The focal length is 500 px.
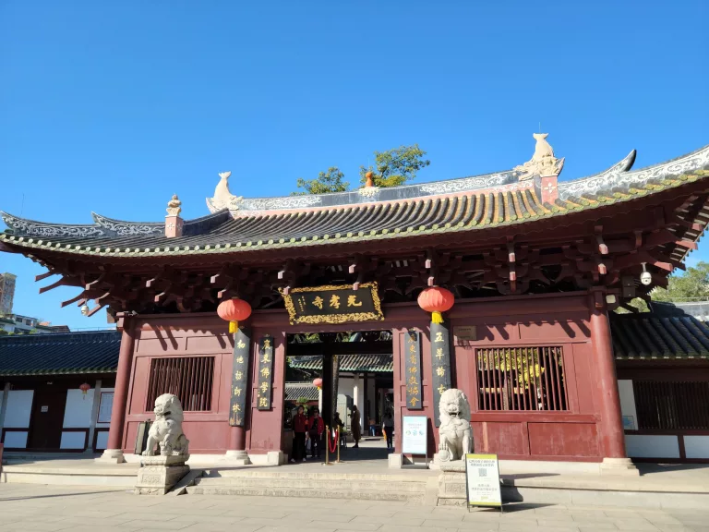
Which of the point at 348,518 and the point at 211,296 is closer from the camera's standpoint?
the point at 348,518

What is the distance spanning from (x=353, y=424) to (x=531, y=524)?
478 inches

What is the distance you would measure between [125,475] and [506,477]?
22.4 ft

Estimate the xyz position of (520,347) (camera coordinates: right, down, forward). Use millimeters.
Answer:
(3162, 1559, 9555)

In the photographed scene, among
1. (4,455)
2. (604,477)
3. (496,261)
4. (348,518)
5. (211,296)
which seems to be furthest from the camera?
(4,455)

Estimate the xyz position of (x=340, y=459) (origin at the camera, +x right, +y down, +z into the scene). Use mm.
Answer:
(-347, 4692, 12148)

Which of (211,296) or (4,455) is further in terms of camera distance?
(4,455)

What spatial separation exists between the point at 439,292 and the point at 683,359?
5.14 m

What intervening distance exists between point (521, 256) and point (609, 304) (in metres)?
1.87

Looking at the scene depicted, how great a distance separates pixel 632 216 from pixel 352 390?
21600 millimetres

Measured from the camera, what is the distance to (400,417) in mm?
9664

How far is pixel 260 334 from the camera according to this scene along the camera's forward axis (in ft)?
35.8

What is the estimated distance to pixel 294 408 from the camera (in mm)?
17625

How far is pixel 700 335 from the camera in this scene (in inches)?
416

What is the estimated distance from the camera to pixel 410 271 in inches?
398

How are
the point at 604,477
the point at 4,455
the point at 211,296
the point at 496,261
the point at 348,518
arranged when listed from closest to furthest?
the point at 348,518 → the point at 604,477 → the point at 496,261 → the point at 211,296 → the point at 4,455

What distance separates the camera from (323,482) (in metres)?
8.38

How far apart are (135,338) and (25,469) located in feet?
10.6

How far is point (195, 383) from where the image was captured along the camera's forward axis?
11.2 metres

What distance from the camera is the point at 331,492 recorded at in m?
8.10

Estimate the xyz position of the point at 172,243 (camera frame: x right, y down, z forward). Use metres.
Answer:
(-3.96, -0.49, 10.87)

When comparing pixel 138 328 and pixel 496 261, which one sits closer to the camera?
pixel 496 261

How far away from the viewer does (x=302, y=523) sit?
632 centimetres
